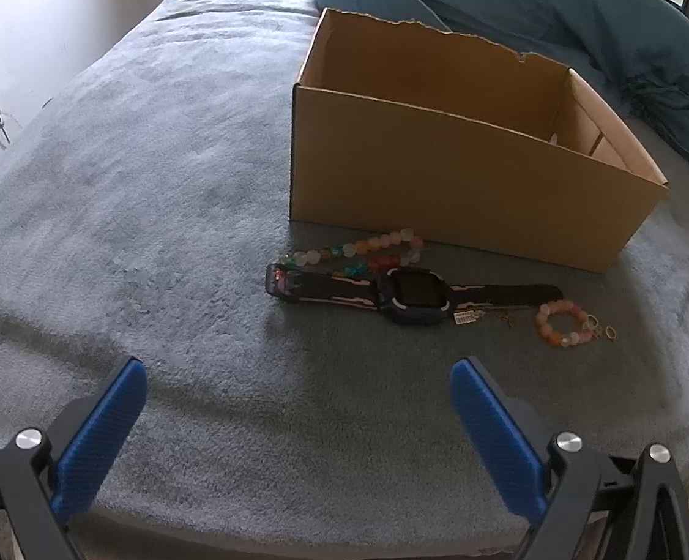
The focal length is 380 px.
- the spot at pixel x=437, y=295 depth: 25 cm
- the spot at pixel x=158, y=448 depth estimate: 18 cm
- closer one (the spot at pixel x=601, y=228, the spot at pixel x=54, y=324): The spot at pixel x=54, y=324
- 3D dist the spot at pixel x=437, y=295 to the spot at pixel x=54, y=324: 26 cm
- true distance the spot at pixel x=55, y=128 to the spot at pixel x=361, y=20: 38 cm
